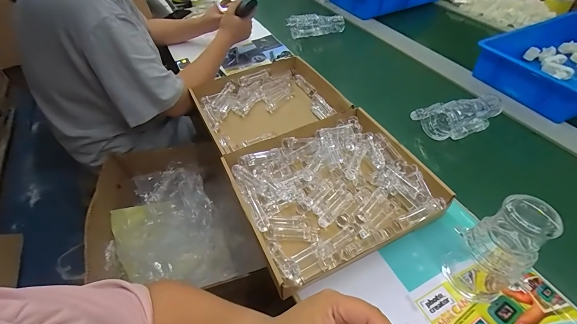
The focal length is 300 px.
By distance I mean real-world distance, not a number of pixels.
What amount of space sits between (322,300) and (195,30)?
95.2cm

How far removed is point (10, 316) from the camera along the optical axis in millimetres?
199

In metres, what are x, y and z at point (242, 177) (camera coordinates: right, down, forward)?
(-0.085, 0.028, 0.544)

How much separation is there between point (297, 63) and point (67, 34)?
1.656 ft

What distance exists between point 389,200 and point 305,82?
16.29 inches

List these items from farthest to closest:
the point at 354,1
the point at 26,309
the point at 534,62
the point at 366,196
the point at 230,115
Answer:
the point at 354,1 → the point at 534,62 → the point at 230,115 → the point at 366,196 → the point at 26,309

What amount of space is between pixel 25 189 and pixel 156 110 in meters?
1.413

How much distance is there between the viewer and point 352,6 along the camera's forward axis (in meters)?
1.116

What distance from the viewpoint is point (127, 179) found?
2.743 ft

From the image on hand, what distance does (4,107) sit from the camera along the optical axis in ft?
5.795

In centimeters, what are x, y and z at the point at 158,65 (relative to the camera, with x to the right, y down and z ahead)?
(-30.0, -22.3, 68.1)

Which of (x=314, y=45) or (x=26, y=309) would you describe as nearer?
(x=26, y=309)

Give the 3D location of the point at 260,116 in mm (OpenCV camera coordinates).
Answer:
(-67, -112, 718)

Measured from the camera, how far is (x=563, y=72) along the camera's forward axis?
765mm

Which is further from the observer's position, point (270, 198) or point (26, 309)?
point (270, 198)

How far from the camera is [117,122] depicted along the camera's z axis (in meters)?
0.760

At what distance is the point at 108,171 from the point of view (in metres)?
0.793

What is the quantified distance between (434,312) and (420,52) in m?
0.787

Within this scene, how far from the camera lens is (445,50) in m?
1.175

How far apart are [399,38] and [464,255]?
2.543ft

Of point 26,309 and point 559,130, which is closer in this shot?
point 26,309

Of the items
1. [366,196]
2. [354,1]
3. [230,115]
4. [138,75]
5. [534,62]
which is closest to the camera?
[366,196]

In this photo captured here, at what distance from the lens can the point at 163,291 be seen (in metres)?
0.358
